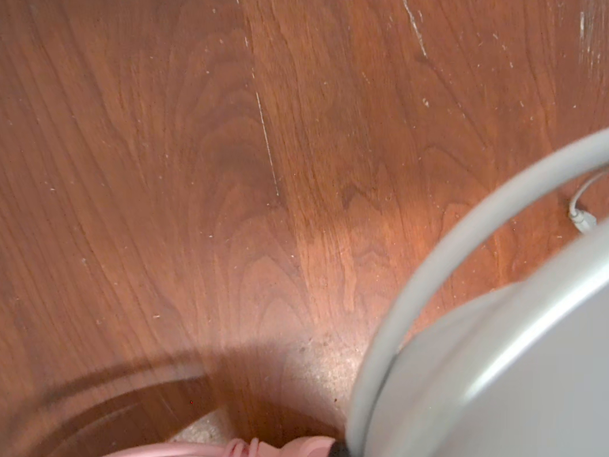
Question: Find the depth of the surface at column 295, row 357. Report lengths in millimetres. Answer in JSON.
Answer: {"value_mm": 247}

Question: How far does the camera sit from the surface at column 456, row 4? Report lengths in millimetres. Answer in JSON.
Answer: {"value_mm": 235}

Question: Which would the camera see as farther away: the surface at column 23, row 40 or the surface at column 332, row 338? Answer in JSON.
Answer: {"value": "surface at column 332, row 338"}

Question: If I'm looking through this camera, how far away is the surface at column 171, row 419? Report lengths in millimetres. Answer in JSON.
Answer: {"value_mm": 234}

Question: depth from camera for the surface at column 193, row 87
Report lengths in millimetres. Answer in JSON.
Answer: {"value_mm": 209}

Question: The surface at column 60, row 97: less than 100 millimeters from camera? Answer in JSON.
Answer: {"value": false}

